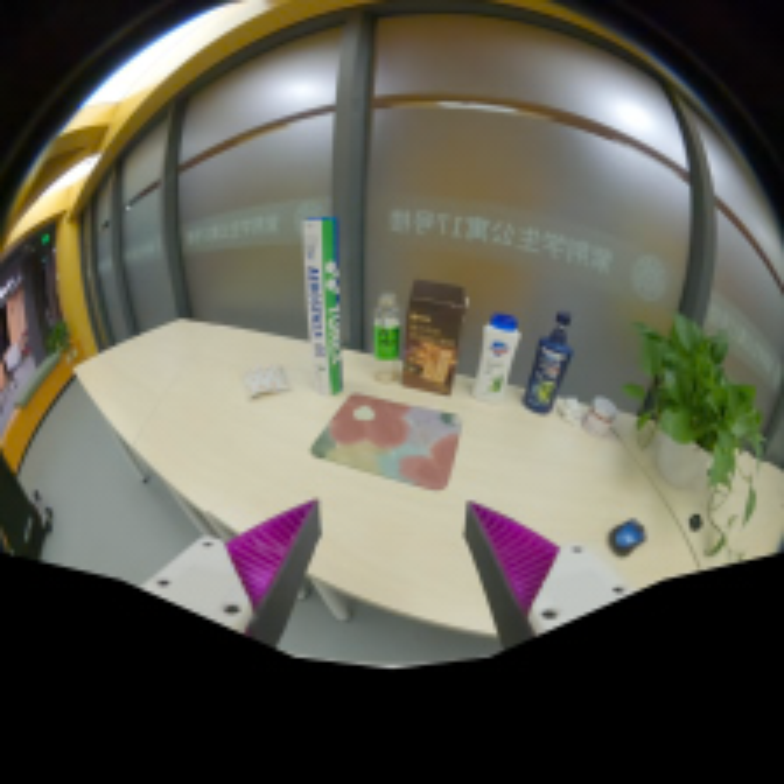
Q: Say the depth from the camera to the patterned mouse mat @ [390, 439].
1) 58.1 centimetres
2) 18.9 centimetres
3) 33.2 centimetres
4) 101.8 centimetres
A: 1
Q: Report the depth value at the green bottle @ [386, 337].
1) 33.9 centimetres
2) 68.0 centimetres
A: 2
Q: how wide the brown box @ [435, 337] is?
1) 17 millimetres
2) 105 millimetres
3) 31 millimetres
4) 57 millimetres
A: 2
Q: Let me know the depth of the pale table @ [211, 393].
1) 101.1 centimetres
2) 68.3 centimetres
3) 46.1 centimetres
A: 2
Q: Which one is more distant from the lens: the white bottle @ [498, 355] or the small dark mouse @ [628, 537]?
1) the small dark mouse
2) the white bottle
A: 2
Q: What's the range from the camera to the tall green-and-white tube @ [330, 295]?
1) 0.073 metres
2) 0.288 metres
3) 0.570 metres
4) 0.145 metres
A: 3
